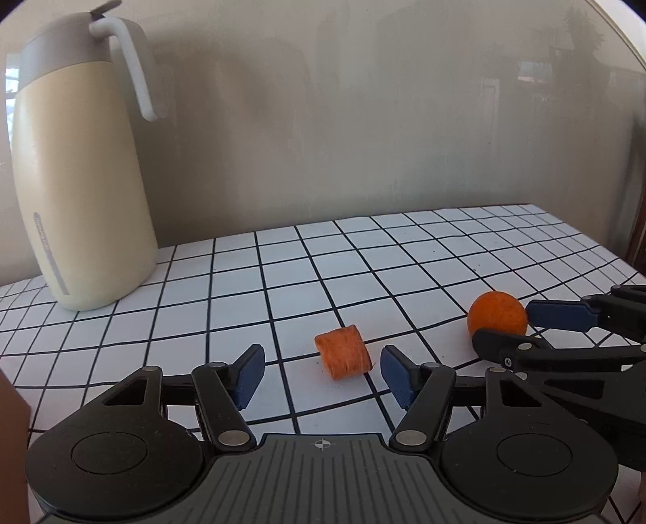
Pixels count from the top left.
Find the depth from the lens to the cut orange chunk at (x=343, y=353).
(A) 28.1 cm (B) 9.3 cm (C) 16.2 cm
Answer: C
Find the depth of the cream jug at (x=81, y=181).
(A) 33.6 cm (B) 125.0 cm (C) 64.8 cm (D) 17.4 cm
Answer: D
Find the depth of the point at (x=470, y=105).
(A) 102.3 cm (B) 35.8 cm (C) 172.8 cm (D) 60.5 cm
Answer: B
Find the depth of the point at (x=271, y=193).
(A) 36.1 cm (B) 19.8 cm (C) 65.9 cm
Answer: A
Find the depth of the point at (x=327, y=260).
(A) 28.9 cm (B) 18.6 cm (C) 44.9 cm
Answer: A
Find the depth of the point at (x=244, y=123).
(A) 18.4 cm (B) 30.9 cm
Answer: B
